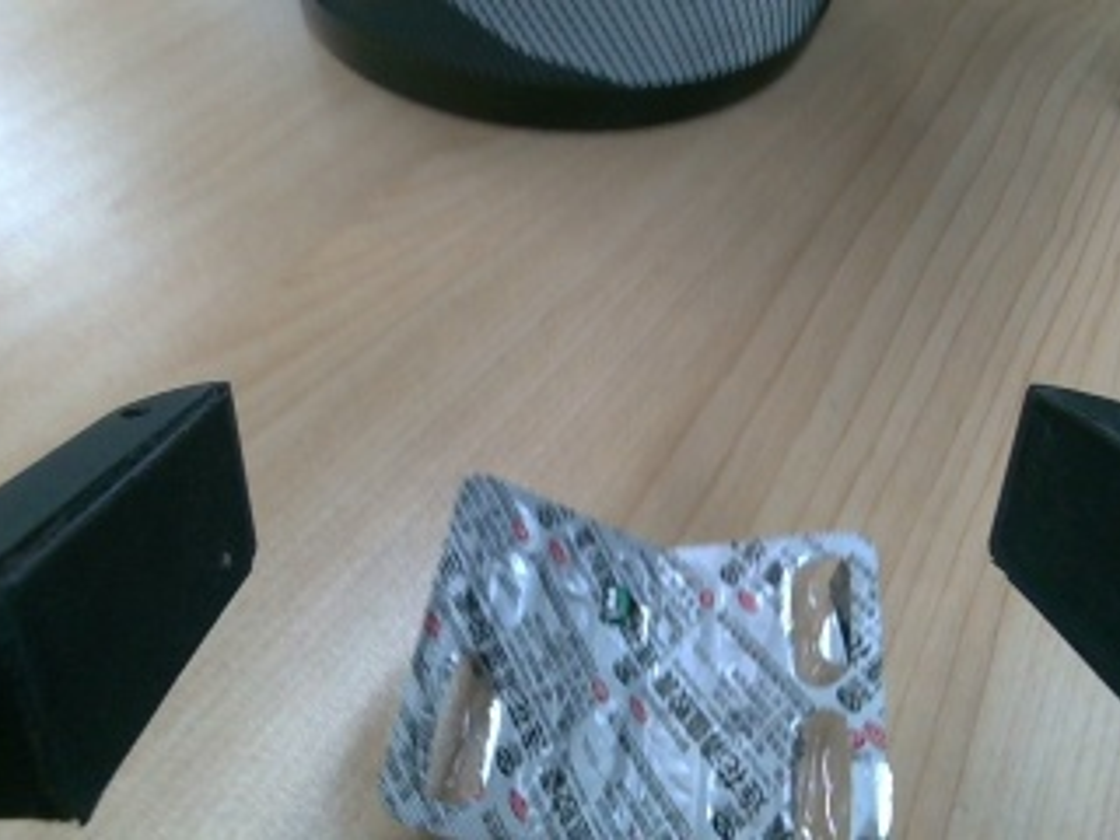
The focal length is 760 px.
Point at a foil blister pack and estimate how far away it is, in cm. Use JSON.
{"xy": [642, 687], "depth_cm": 13.6}
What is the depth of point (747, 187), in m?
0.220
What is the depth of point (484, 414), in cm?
17.3
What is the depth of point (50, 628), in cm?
6.1
